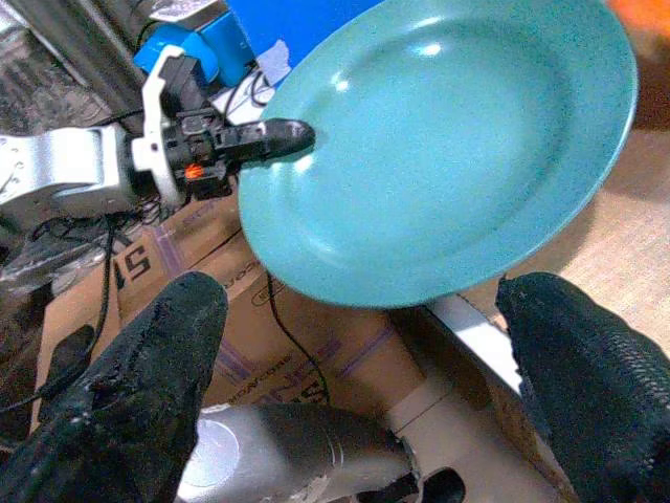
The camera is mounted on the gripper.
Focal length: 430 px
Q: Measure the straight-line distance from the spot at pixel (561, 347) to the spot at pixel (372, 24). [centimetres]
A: 26.7 centimetres
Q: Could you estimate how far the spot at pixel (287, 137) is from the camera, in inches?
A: 11.3 inches
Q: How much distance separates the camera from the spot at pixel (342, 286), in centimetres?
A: 21.3 centimetres
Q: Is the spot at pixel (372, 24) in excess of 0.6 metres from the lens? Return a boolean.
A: false
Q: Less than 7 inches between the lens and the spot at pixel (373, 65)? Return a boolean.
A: false
